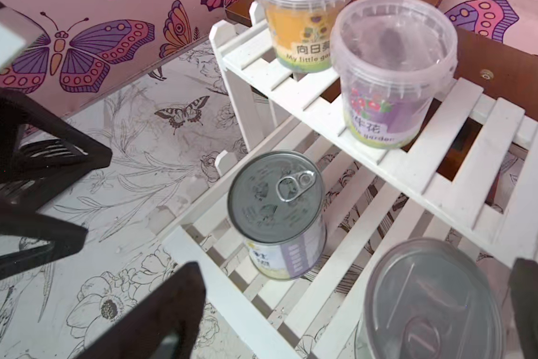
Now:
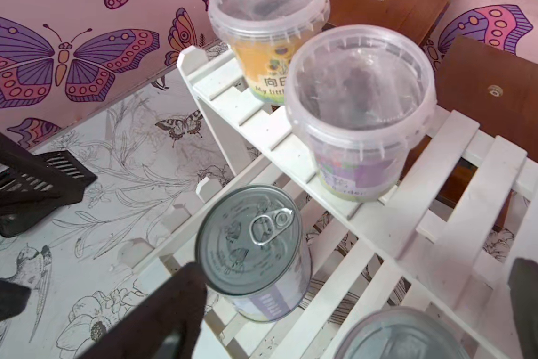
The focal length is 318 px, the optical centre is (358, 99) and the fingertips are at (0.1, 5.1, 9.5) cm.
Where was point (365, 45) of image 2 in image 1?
[392, 13]
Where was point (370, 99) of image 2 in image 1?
[403, 51]
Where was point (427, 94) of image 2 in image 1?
[452, 48]
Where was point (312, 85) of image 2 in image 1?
[352, 42]
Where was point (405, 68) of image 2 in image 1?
[428, 30]
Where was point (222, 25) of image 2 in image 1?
out of view
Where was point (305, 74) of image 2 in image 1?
[345, 33]
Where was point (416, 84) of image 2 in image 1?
[439, 42]
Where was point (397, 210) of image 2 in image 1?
[419, 156]
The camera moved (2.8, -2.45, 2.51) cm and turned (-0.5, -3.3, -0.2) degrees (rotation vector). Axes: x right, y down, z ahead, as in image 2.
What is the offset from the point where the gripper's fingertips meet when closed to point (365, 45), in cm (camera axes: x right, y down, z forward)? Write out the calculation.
Match in image 1: (392, 13)
Lens distortion: small
Corrected for the turn = (392, 13) rotated by (0.5, 3.3, 0.2) degrees = (411, 9)
Shift in x = 411 − 365 = 46 px
Pixels from centre = 411 − 358 = 53 px
Depth = (focal length × move right − pixels from centre × move ahead) / shift = (318 × 2.8 − 53 × 2.51) / 46 = (890.4 − 133.03) / 46 = 757.37 / 46 = 16.5 cm
Right of the camera ≈ 0.3 cm
Down from the camera ≈ -2.6 cm
Offset = (right, down, depth) − fingertips = (0.3, -2.6, 16.5) − (0.1, 5.1, 9.5) = (0.2, -7.7, 7.0) cm
If I closed now, would that point be between the fingertips? no
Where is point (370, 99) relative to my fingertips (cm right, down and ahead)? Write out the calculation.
Match in image 1: (403, 51)
Lens distortion: small
Corrected for the turn = (403, 51) rotated by (0.5, 3.3, 0.2) degrees = (422, 48)
Shift in x = 422 − 370 = 52 px
Pixels from centre = 422 − 358 = 64 px
Depth = (focal length × move right − pixels from centre × move ahead) / shift = (318 × 2.8 − 64 × 2.51) / 52 = (890.4 − 160.64) / 52 = 729.76 / 52 = 14.0 cm
Right of the camera = (x − centre x) × depth / focal length = (370 − 358) × 14.0 / 318 = 0.5 cm
Down from the camera = (y − centre y) × depth / focal length = (99 − 99) × 14.0 / 318 = 0.0 cm
Offset = (right, down, depth) − fingertips = (0.5, 0.0, 14.0) − (0.1, 5.1, 9.5) = (0.4, -5.1, 4.5) cm
If I closed now, would that point be between the fingertips? no
